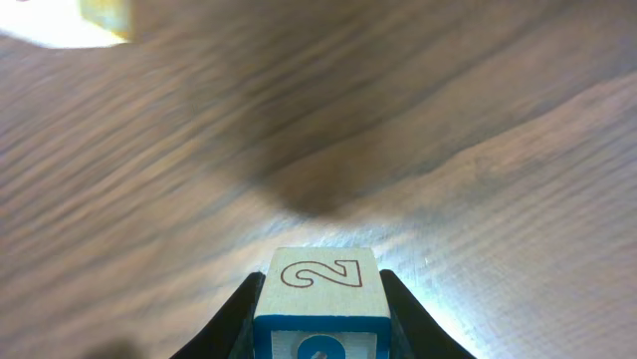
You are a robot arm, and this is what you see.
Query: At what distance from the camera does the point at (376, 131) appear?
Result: Close to 131 millimetres.
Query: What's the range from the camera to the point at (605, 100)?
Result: The depth is 121 millimetres.
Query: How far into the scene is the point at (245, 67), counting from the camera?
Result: Maybe 133 millimetres.
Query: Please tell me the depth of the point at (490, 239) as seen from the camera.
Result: Around 130 millimetres.
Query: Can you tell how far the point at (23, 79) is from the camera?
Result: 144 millimetres from the camera.
